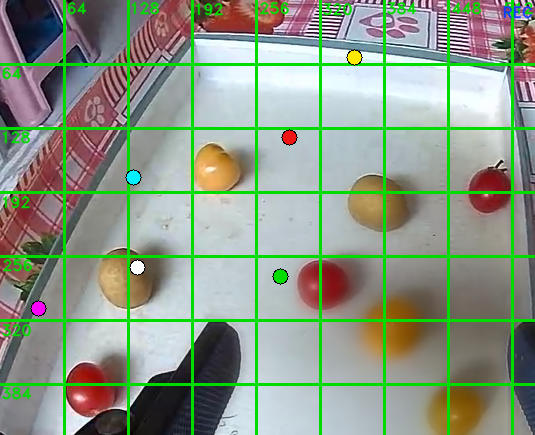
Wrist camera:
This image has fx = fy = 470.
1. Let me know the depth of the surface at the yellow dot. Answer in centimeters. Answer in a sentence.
The surface at the yellow dot sits about 27.9 centimetres away.
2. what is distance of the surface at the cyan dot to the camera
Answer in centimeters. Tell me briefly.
Around 26.1 centimetres.
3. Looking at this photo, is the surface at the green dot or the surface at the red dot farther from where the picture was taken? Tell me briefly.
The surface at the red dot, by depth.
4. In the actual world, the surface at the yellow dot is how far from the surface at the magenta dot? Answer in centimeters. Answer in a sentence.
The distance is about 22.8 centimetres.
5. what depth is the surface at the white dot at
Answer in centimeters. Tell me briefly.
Roughly 20.8 centimetres.
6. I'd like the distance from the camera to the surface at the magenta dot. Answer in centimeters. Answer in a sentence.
Its depth is about 19.5 centimetres.
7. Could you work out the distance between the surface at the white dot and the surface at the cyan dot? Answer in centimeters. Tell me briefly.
Close to 7.1 centimetres.
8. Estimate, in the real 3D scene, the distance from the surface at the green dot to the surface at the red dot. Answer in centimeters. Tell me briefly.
About 9.3 centimetres apart.
